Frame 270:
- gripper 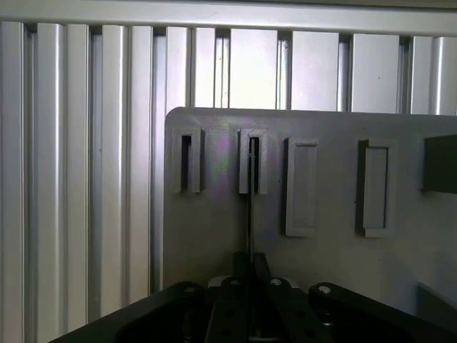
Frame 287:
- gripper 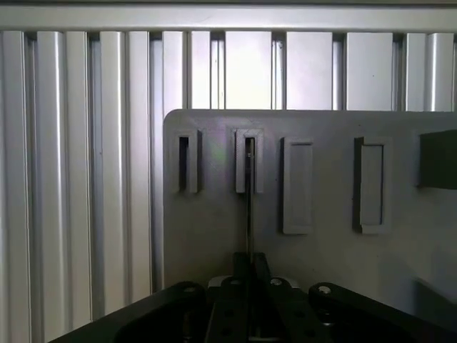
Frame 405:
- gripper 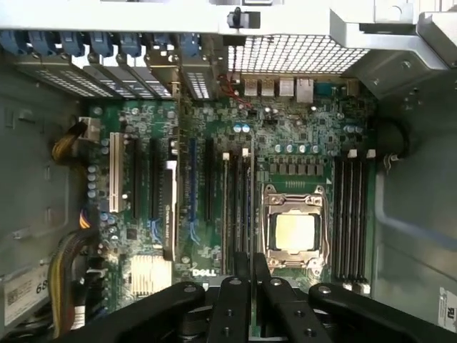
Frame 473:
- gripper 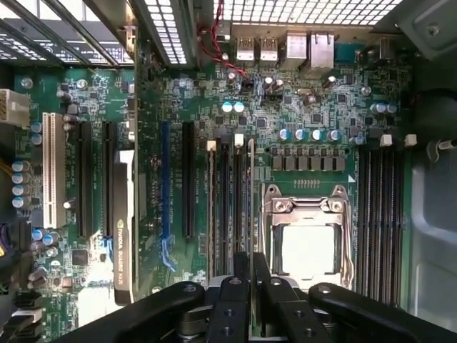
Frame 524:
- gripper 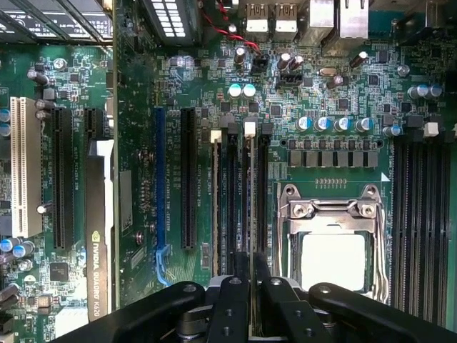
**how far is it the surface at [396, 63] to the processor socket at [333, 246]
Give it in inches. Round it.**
5

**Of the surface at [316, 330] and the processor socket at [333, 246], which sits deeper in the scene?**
processor socket at [333, 246]

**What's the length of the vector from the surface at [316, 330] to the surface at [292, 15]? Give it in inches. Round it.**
7

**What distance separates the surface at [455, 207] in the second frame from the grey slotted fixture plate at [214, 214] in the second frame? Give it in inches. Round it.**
6

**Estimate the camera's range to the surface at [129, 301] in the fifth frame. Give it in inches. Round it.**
5

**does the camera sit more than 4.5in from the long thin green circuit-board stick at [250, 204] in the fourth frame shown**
yes

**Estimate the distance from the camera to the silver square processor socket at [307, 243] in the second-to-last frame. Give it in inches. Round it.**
9

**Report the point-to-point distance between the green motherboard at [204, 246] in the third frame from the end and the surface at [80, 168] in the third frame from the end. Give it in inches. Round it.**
6

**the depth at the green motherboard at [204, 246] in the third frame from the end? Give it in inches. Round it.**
12

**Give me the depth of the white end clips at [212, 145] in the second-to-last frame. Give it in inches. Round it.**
8

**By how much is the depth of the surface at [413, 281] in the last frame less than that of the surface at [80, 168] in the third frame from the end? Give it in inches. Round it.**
4

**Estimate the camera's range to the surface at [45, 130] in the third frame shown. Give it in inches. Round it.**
10

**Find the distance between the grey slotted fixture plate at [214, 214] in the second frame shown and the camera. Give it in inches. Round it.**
7

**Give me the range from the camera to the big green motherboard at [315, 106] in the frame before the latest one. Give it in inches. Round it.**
9

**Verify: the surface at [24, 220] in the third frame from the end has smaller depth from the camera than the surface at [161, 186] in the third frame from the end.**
yes

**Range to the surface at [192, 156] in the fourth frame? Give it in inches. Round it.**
9

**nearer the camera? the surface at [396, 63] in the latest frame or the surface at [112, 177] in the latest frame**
surface at [112, 177] in the latest frame

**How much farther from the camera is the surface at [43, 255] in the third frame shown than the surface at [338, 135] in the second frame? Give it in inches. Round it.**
3

